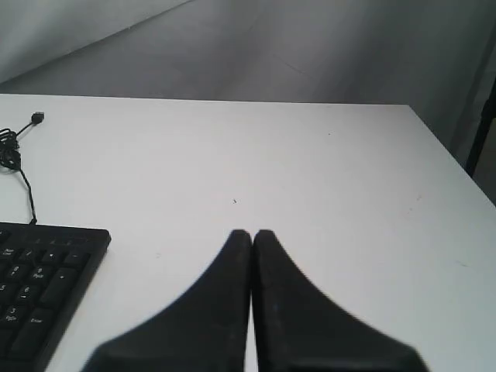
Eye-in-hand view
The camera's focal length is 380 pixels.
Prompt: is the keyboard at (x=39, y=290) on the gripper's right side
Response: no

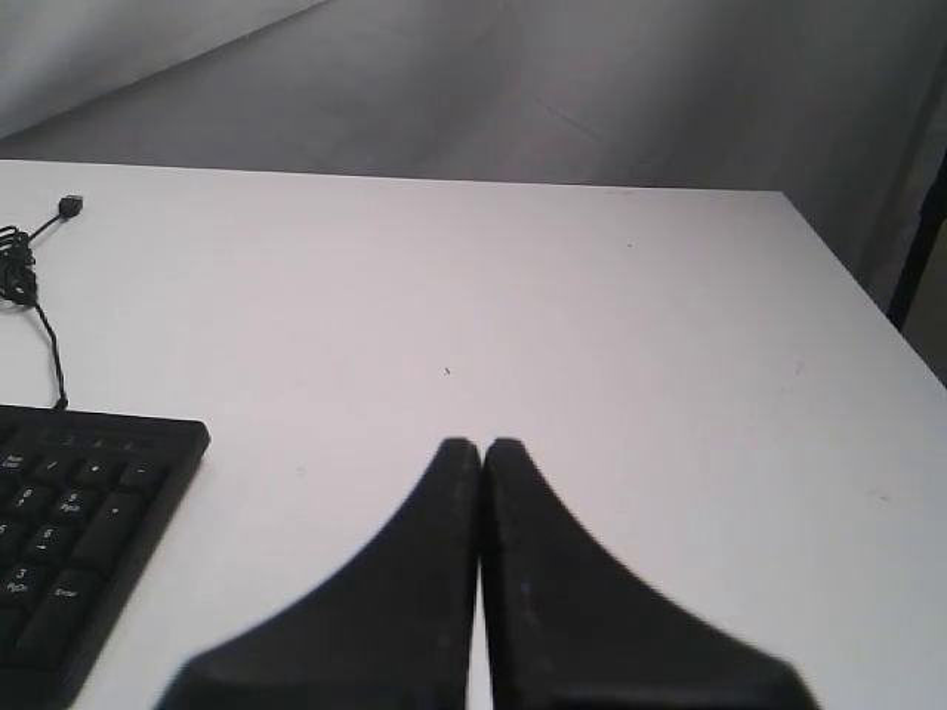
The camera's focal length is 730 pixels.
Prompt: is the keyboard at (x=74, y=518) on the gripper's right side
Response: no

